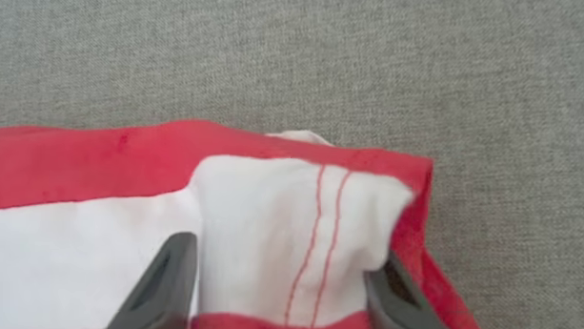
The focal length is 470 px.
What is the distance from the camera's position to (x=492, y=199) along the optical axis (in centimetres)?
13.4

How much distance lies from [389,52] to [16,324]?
0.140 m

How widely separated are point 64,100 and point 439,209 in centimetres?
15.0

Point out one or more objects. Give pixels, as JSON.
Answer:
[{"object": "hem", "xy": [299, 235]}]

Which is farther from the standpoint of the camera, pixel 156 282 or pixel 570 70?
pixel 570 70

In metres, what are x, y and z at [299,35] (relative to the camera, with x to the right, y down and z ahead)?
(0.002, -0.043, 0.165)

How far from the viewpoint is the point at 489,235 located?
132 mm

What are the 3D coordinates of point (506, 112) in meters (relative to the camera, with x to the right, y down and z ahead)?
(0.062, -0.015, 0.139)

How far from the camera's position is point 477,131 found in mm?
140

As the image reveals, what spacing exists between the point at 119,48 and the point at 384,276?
0.477 feet

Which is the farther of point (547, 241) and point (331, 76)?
point (331, 76)

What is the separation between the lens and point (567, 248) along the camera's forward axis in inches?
4.95

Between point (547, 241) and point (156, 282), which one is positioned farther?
point (547, 241)

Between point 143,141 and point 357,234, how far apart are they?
78mm

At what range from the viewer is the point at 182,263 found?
0.310 ft

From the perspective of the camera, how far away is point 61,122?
188 millimetres

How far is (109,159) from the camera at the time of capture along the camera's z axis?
0.139 meters

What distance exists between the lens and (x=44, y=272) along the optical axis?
12.9 centimetres
